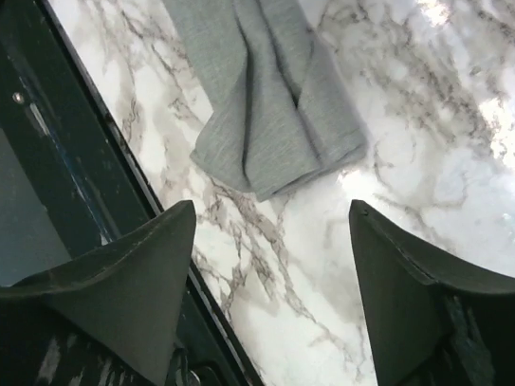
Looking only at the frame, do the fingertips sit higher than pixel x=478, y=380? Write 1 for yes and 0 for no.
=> 1
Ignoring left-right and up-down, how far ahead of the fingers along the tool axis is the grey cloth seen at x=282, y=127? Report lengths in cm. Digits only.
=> 11.3
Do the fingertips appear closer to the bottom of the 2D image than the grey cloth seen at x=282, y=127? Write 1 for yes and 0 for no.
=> 1
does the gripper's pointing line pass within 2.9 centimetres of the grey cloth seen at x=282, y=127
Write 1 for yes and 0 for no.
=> 0
